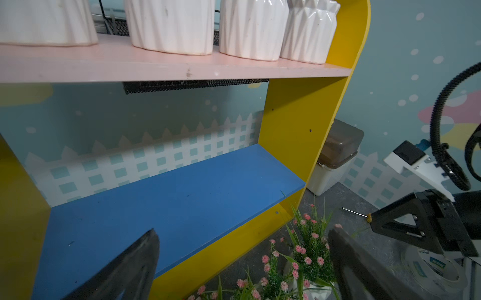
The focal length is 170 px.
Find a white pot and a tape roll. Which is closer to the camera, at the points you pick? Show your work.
White pot: pixel (171, 26), depth ≈ 15.7 cm
Tape roll: pixel (438, 274), depth ≈ 38.1 cm
Compare the depths: 15.7 < 38.1
Closer to the camera: white pot
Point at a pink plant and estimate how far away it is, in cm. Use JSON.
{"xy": [284, 286], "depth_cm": 23.1}
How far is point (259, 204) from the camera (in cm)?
36.1
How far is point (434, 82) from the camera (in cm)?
45.2
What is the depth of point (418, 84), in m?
0.475
